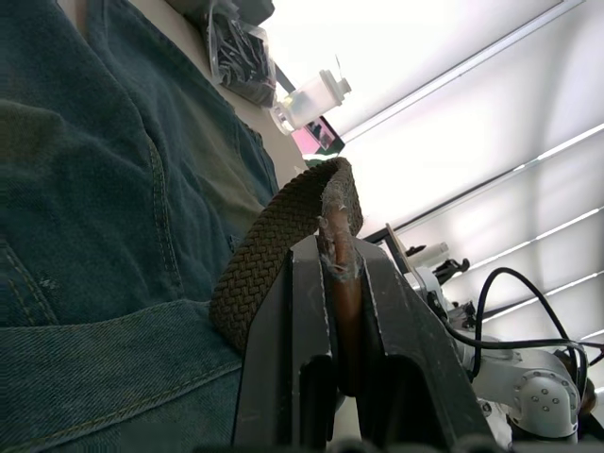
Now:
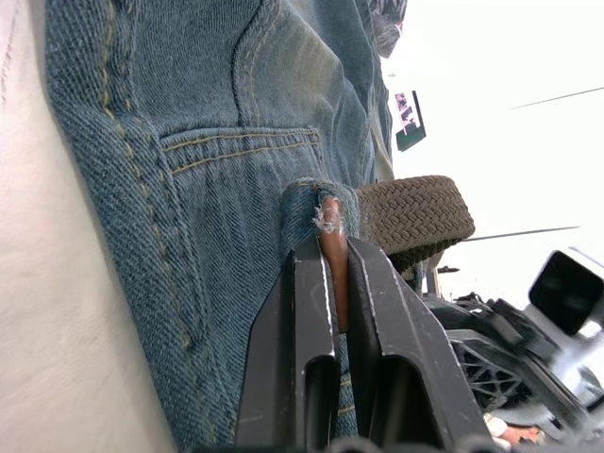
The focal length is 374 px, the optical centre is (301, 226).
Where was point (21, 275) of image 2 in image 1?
out of view
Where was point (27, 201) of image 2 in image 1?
out of view
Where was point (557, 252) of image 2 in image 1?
[422, 292]
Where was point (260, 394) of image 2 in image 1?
on the gripper
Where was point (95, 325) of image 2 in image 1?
out of view
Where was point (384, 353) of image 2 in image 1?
on the gripper
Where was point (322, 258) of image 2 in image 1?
on the gripper
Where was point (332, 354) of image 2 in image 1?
on the gripper
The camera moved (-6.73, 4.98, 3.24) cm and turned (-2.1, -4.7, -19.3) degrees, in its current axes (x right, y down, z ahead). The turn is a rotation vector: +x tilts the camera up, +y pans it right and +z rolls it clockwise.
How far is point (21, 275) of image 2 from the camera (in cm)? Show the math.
Same point in image 1: out of view, so can't triangulate
Estimated depth ≈ 6.3 cm
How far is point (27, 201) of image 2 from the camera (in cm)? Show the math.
Same point in image 1: out of view, so can't triangulate
Estimated depth ≈ 6.6 cm
